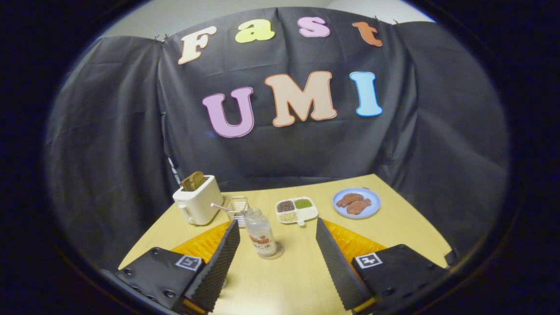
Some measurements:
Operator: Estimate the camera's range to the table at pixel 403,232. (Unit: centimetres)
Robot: Approximately 35.8 centimeters
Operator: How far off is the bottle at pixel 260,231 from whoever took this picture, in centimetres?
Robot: Approximately 33.5 centimeters
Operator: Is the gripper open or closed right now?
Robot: It is open.
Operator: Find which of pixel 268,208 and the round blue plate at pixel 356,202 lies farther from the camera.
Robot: Pixel 268,208
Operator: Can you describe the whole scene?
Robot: A pale wooden table holds a white toaster with bread in it, a small wire rack, a clear bottle or jar, a divided tray of fillings and a blue plate with brown pieces on it. Behind it hangs a black curtain with large colourful letters spelling "Fast UMI". Two dark gripper jaws with orange-yellow parts reach in from the bottom of the view.
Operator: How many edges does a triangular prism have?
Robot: A triangular prism has nine edges.
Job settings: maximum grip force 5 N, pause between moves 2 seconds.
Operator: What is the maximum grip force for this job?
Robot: 5 N
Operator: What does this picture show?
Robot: A wide-angle view from a gripper shows a light wooden table with a toaster, a jar, a divided tray and a plate of food in front of a black curtain.
